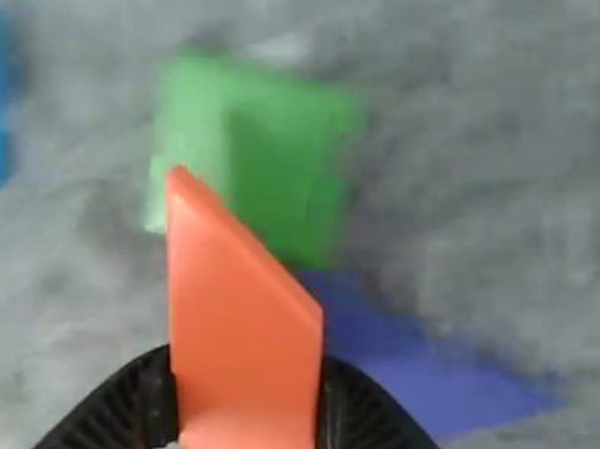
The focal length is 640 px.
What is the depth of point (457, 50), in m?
0.121
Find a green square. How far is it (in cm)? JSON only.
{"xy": [268, 156], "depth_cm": 12.1}
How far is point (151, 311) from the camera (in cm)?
13.9
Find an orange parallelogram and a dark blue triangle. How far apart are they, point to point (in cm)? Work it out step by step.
Orange parallelogram: pixel (239, 355), depth ≈ 11.5 cm
Dark blue triangle: pixel (433, 375), depth ≈ 14.0 cm
Gap across the image ≈ 4.1 cm
Depth gap = 14.0 - 11.5 = 2.5 cm
Distance = sqrt(gap across the image^2 + depth gap^2) = sqrt(4.1^2 + 2.5^2) = 4.8 cm
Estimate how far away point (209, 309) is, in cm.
11.2
